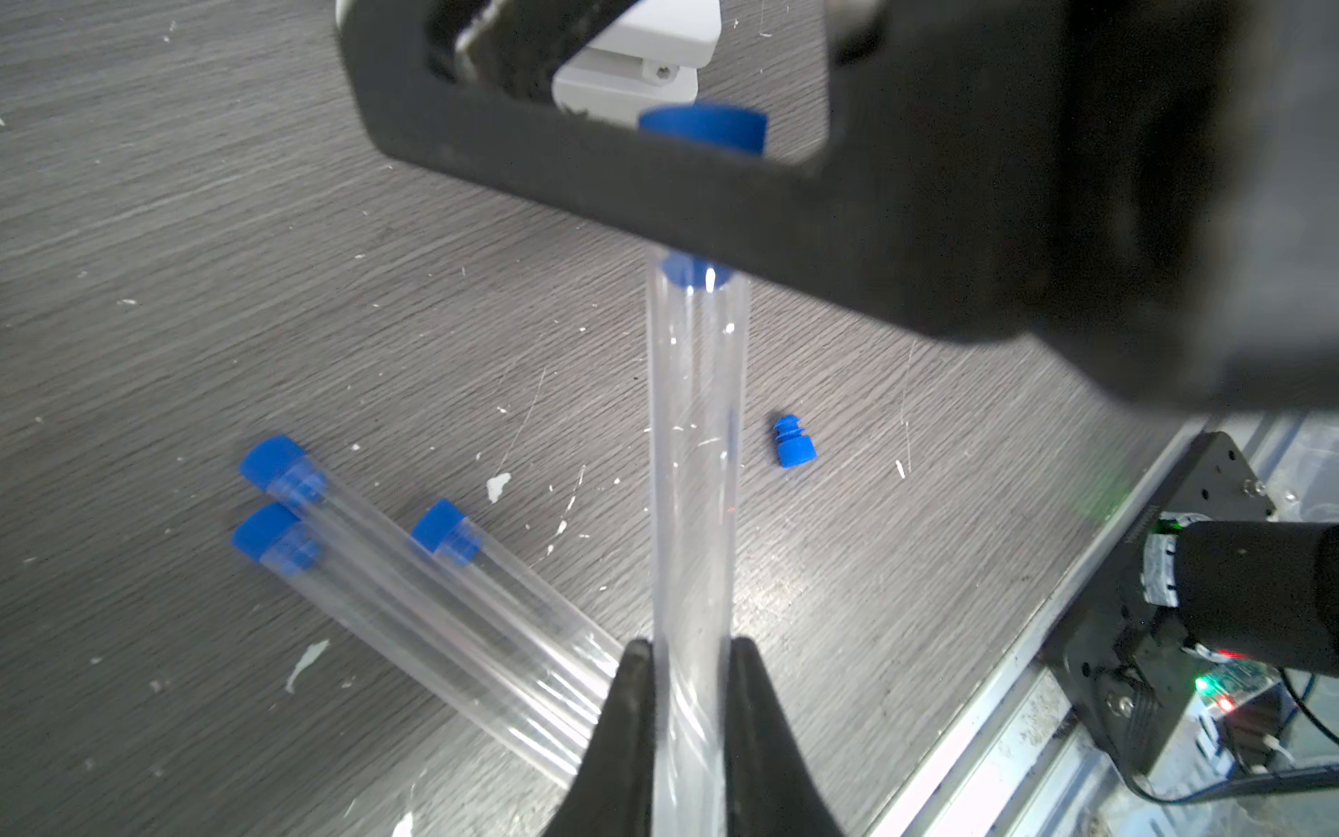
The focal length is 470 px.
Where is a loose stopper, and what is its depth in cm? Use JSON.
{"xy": [794, 443], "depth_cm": 20.5}
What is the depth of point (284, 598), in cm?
15.1
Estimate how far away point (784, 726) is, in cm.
7.1
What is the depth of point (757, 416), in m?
0.22
